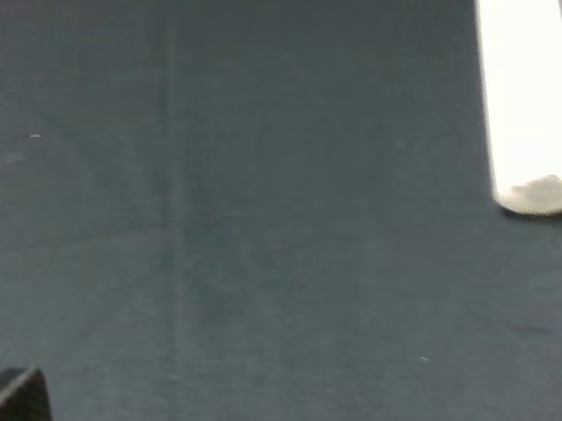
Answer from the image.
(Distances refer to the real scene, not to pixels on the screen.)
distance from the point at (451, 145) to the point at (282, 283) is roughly 14 cm
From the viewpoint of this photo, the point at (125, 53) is 49 cm away.
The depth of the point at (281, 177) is 44 cm.
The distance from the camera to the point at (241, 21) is 50 cm.
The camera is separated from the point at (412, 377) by 37 cm.
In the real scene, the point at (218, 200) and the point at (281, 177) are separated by 4 cm, point to point.
